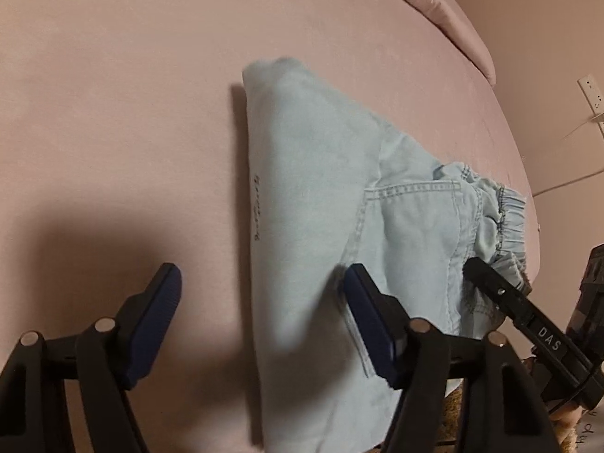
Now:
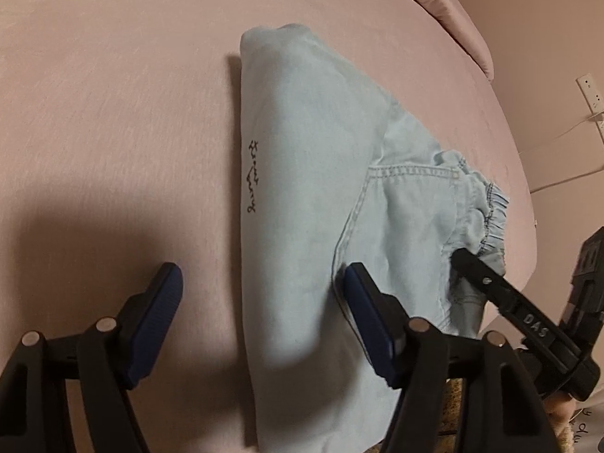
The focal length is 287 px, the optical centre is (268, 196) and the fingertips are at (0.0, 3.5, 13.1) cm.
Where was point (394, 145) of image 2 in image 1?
[391, 166]
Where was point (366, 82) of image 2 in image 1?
[356, 110]
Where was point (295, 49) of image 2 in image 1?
[286, 85]
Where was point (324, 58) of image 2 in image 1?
[314, 91]
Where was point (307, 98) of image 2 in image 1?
[299, 131]
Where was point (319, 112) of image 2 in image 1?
[311, 143]
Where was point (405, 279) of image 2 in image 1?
[403, 294]
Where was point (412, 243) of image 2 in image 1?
[409, 261]
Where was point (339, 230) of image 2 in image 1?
[339, 252]
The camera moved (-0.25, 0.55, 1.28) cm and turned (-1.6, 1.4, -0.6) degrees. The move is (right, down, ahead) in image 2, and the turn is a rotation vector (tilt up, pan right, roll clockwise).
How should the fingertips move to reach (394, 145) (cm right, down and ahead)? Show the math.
Match in image 1: (391, 166)
Lens distortion: too large to triangulate
Estimated depth ≈ 15.4 cm
Right of the camera ≈ 7.4 cm
Down from the camera ≈ -3.0 cm
From the fingertips = (right, down, depth) − fingertips = (7.4, -3.0, 15.4) − (0.0, 3.5, 13.1) = (7.4, -6.5, 2.3) cm
Would the fingertips close on that exact spot? no
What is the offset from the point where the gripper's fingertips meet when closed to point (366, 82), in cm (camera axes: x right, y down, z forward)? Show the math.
Match in image 1: (356, 110)
Lens distortion: too large to triangulate
Estimated depth ≈ 14.6 cm
Right of the camera ≈ 5.5 cm
Down from the camera ≈ -6.4 cm
From the fingertips = (right, down, depth) − fingertips = (5.5, -6.4, 14.6) − (0.0, 3.5, 13.1) = (5.5, -9.9, 1.5) cm
Would the fingertips close on that exact spot? no
